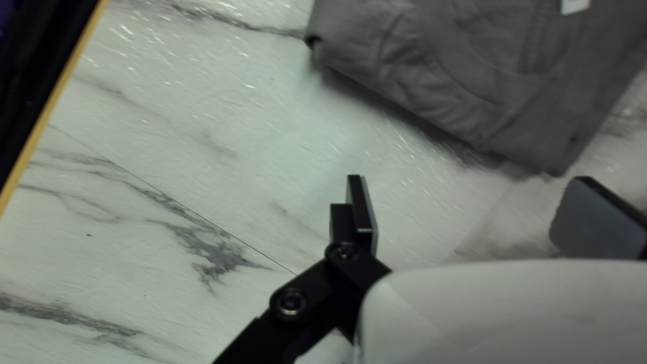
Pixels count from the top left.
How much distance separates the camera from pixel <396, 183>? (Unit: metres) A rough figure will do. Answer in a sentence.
It's about 0.27 metres away.

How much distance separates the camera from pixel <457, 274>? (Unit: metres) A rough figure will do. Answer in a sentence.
It's about 0.08 metres away.

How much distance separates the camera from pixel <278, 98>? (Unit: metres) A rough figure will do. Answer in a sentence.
It's about 0.25 metres away.

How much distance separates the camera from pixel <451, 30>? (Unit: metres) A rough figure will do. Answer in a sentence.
It's about 0.21 metres away.

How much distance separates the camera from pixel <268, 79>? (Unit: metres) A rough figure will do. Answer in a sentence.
It's about 0.25 metres away.

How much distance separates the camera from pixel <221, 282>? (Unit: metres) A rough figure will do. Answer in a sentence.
It's about 0.29 metres away.

